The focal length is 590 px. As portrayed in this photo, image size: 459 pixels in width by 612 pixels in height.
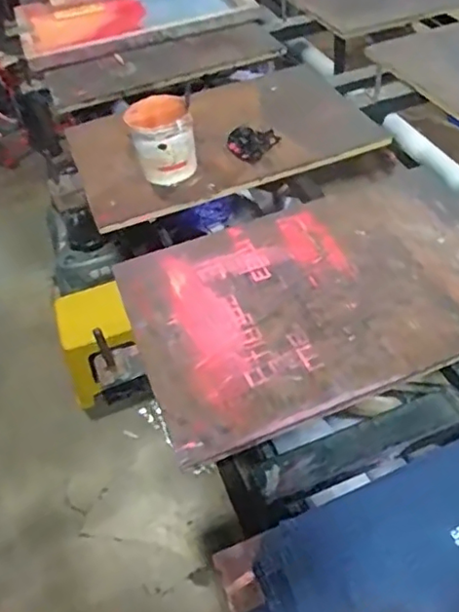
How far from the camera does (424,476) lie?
635 mm

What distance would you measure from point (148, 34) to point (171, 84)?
0.211 m

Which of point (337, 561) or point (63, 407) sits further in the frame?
point (63, 407)

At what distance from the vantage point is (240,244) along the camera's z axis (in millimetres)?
999

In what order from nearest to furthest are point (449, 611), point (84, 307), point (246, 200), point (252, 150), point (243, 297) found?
1. point (449, 611)
2. point (243, 297)
3. point (252, 150)
4. point (84, 307)
5. point (246, 200)

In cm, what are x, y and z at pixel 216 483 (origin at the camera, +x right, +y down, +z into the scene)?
(-3.3, 47.8, 164.6)

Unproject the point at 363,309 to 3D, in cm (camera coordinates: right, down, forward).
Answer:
(19.7, 0.4, 86.5)

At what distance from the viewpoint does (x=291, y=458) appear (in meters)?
0.815

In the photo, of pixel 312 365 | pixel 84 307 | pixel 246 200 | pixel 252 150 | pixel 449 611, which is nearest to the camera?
pixel 449 611

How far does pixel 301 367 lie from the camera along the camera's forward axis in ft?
2.652

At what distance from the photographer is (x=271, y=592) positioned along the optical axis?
58.7cm

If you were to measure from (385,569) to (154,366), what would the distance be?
1.328 feet

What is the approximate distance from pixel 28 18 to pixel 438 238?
1.741 m

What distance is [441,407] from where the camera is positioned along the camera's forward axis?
0.843m

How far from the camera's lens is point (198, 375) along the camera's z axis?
81.9 centimetres

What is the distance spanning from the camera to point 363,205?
105.1 centimetres

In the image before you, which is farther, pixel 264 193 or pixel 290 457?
pixel 264 193

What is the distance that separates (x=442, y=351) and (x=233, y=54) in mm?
1147

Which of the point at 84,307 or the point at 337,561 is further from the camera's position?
the point at 84,307

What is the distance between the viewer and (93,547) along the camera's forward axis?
161.5 cm

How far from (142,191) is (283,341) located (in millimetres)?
500

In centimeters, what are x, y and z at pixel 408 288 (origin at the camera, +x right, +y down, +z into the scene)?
(27.2, -2.6, 89.0)

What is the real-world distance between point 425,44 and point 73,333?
1.276 m
